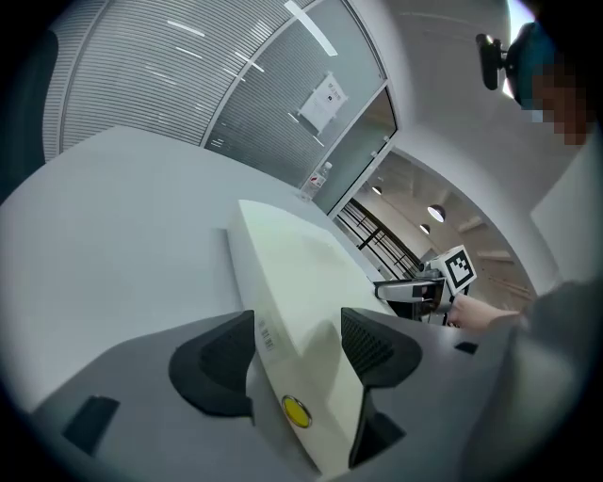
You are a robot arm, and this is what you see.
Need depth of pixel (269, 207) from the camera. 0.24 meters
Need depth of pixel (213, 293) from the camera. 0.13 meters
Need depth of pixel (327, 187) from the camera. 2.10 meters
Need depth of pixel (390, 198) from the camera. 4.60 meters
Need depth of pixel (319, 195) from the camera. 2.16 meters
Need depth of pixel (278, 333) from the camera. 0.09 meters
is pixel (394, 205) closer than 9 meters to the camera
Return a boolean. True
